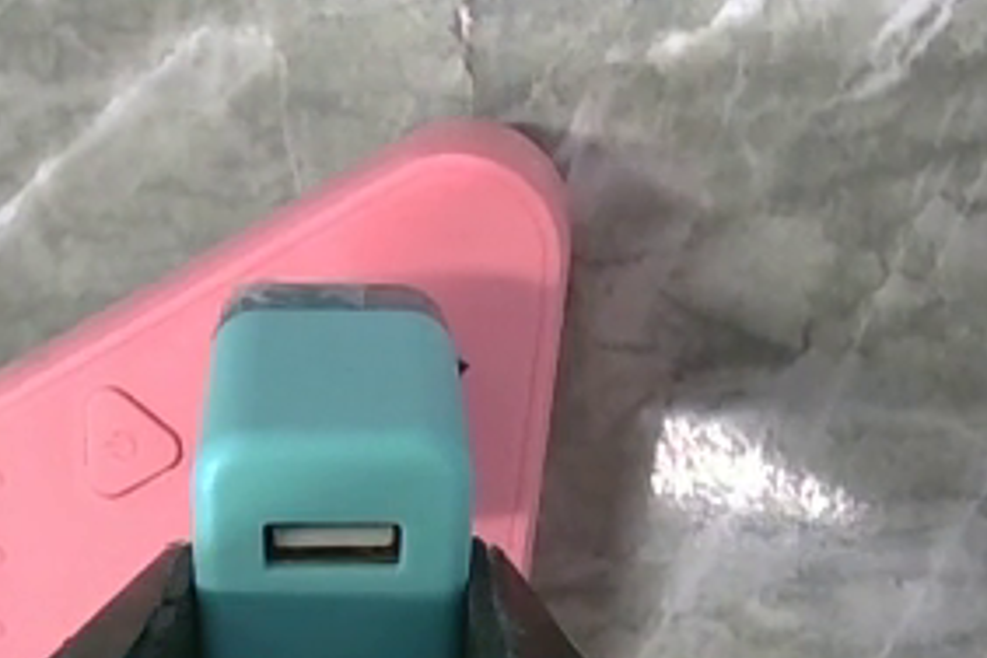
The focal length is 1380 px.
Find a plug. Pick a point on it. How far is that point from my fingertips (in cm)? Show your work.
Where the fingertips would meet: pixel (333, 587), depth ~ 14.9 cm
Plug: pixel (330, 477), depth ~ 12.4 cm
Forward = object depth - fingertip depth = 12.4 - 14.9 = -2.5 cm
Right of the fingertips ~ 0.1 cm
Down from the fingertips ~ -1.3 cm
Distance = sqrt(forward**2 + right**2 + down**2) = sqrt((-2.5)**2 + 0.1**2 + (-1.3)**2) = 2.8 cm
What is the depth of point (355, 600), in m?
0.129
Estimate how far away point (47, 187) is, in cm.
25.0
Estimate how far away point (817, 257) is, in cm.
18.5
